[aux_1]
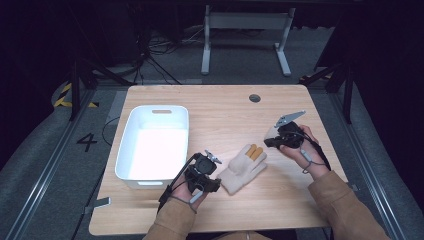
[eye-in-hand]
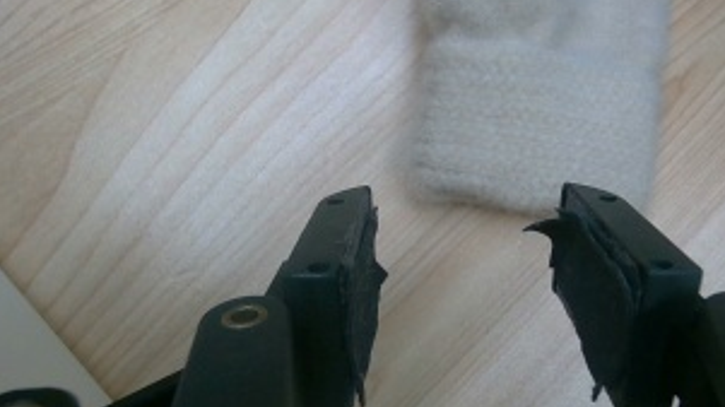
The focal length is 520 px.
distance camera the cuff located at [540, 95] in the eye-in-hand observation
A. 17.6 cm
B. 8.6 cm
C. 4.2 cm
A
